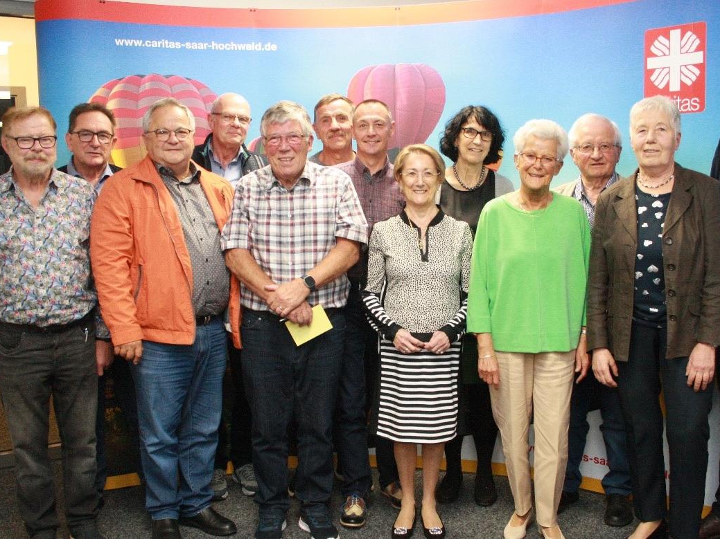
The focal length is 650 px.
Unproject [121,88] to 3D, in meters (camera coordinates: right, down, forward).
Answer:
(-1.17, -0.89, 3.26)

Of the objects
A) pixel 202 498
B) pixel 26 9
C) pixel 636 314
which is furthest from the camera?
pixel 26 9

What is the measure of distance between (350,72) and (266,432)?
1.88 meters

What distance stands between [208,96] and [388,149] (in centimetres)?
96

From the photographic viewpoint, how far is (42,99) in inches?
125

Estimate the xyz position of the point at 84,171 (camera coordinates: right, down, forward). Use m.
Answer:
(-1.29, -0.46, 3.11)

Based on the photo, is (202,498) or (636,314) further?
(202,498)

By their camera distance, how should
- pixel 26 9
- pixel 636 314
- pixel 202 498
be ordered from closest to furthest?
pixel 636 314
pixel 202 498
pixel 26 9

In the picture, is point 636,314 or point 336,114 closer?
point 636,314

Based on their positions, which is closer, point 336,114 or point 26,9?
point 336,114

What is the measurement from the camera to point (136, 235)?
8.57 feet

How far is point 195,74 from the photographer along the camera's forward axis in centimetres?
337

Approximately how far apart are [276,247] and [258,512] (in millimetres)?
1255

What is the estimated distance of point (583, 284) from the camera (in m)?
2.60

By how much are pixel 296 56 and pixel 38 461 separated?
2240mm

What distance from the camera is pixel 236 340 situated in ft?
9.10

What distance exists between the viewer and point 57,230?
2.54 m

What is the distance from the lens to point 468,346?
2988 mm

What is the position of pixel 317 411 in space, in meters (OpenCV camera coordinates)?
(-0.18, 0.59, 2.74)

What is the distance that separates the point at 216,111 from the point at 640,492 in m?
2.57

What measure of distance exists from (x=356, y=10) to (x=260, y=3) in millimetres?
855

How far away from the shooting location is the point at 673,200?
237 centimetres

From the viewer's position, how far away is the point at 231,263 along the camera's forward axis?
2.68 meters
